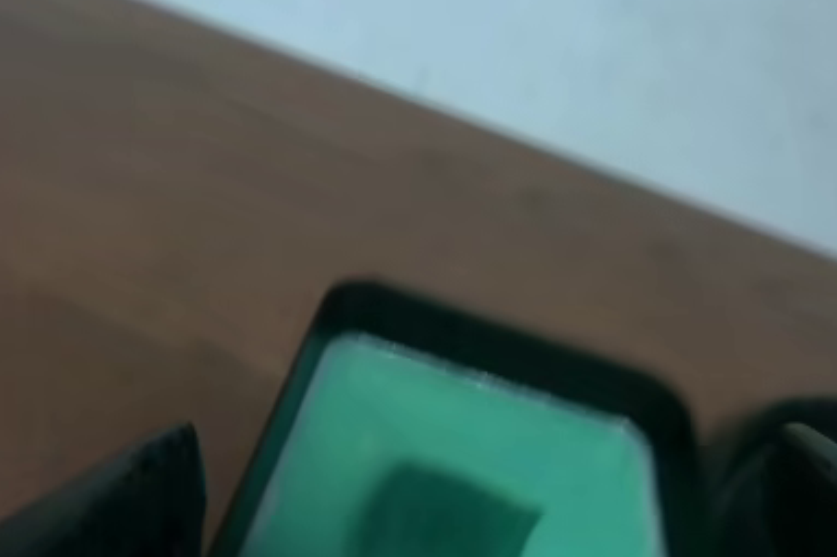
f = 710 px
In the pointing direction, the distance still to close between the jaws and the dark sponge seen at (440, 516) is 11.9 cm.
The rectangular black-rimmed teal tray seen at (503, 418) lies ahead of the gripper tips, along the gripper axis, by 19.6 cm.
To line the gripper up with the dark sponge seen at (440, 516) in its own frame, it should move 1.7 cm left and 15.0 cm down.
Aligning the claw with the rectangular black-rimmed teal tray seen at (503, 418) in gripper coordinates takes 0.9 cm right and 17.1 cm down.
